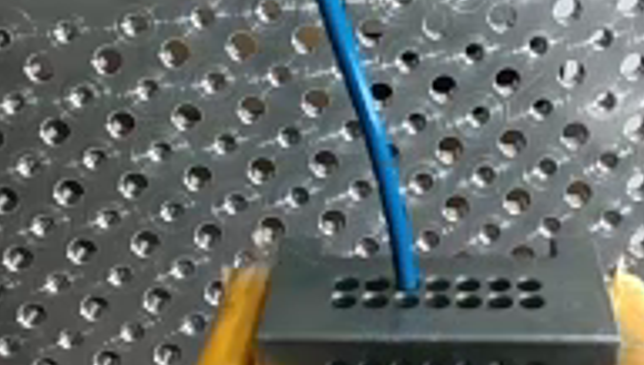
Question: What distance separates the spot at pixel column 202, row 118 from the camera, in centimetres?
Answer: 32 cm.

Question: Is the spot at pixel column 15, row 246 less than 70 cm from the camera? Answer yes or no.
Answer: Yes.

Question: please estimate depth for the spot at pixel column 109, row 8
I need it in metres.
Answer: 0.31 m.

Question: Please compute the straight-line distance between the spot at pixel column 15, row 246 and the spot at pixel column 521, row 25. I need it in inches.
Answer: 7 in.

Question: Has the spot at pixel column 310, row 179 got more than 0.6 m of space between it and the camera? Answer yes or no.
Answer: No.

